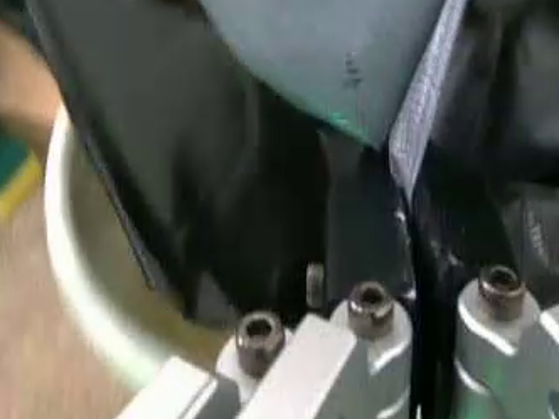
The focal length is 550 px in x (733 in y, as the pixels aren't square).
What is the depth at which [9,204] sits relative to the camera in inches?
25.74

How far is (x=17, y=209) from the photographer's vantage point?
66.7 cm

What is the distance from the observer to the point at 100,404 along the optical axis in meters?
0.522

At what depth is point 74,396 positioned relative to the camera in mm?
532

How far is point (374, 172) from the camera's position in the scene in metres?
0.130

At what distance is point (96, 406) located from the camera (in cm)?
52.2

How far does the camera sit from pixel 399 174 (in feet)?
0.410

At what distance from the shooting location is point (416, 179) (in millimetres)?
120

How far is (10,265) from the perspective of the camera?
0.638 meters
